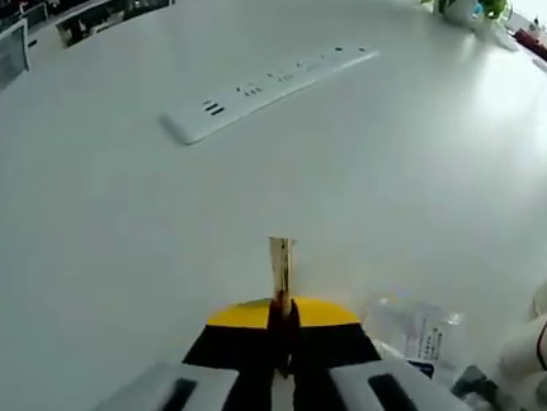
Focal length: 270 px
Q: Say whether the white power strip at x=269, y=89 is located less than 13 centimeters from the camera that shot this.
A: Nope.
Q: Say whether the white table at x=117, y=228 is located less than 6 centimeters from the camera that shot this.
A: Nope.
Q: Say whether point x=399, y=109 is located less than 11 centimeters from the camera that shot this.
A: Nope.
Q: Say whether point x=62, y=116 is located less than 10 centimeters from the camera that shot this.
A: Nope.
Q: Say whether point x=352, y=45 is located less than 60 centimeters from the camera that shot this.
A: Yep.
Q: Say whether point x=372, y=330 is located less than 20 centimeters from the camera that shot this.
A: Yep.
